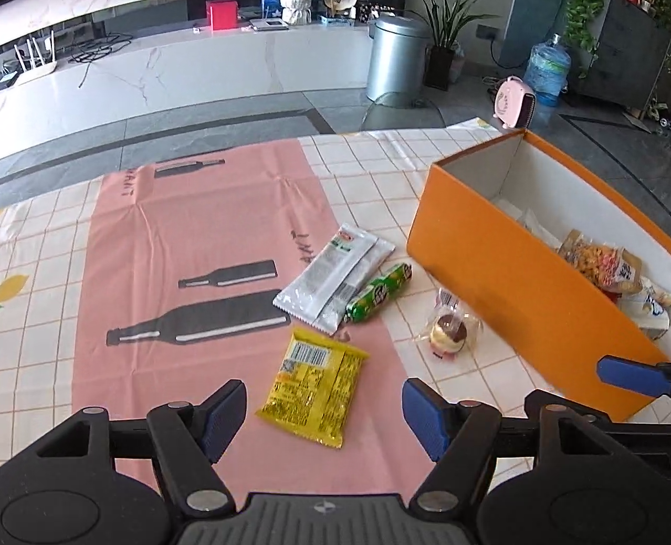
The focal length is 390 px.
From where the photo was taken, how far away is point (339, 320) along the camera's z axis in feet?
1.16

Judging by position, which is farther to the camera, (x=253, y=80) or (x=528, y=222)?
(x=253, y=80)

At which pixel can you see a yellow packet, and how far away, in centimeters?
(315, 387), 29.9 centimeters

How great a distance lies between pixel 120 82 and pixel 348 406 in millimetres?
1618

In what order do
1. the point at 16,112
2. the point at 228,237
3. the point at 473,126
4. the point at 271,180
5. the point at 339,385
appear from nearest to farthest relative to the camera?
the point at 339,385, the point at 228,237, the point at 271,180, the point at 473,126, the point at 16,112

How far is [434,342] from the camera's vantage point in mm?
336

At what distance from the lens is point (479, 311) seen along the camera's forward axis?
376mm

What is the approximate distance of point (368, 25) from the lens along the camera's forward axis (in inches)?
62.25

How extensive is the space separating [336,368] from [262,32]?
1579 millimetres

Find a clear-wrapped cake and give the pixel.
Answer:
(448, 337)

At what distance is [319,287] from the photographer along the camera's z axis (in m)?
0.37

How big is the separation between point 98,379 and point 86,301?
96 mm

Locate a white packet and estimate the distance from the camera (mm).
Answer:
(331, 279), 379 mm

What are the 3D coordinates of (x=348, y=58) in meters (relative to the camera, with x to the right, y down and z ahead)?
(0.065, -0.996, 1.630)

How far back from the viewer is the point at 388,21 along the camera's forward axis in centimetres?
141.9

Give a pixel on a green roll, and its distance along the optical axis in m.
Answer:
(377, 291), 0.361 m

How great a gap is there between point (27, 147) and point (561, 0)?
3209 millimetres

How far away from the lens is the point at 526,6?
6.122 feet

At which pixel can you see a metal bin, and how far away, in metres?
(399,55), 1.488 metres

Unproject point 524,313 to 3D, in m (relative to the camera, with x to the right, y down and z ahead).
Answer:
(0.174, 0.035, 0.330)

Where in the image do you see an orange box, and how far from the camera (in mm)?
[522, 304], 327 mm

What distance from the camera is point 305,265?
0.40 meters

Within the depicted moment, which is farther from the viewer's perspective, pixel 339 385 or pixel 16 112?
pixel 16 112
